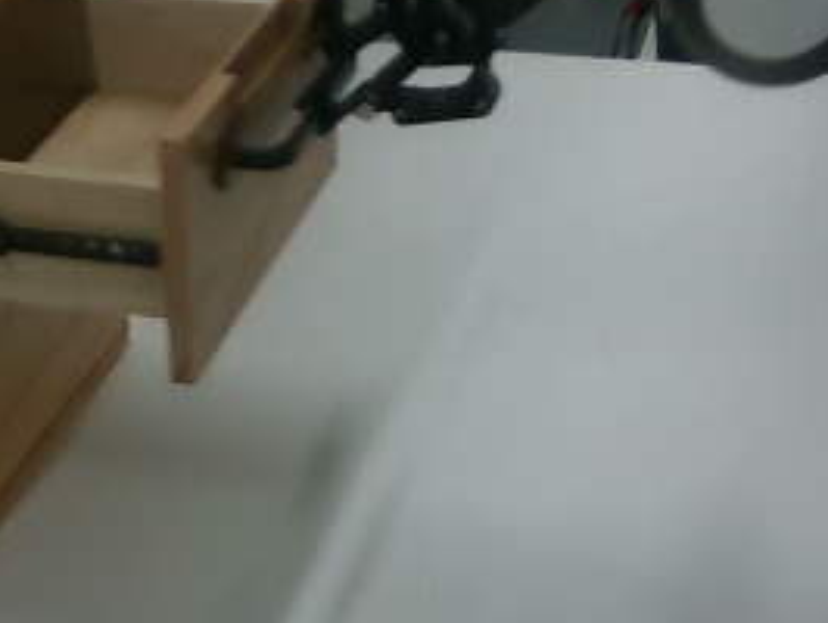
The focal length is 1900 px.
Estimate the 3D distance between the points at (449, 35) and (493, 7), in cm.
4.0
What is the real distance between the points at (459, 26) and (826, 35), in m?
0.24
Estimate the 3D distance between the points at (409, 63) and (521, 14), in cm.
7.1
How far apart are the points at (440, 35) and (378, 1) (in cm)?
4.1
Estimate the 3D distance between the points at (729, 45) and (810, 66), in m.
0.04
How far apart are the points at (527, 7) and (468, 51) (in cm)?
4.7
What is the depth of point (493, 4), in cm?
100.9
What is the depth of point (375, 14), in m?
1.06
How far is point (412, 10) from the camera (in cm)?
104.2
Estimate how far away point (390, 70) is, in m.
1.07
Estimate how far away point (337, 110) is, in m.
1.10
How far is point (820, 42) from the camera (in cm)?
86.4
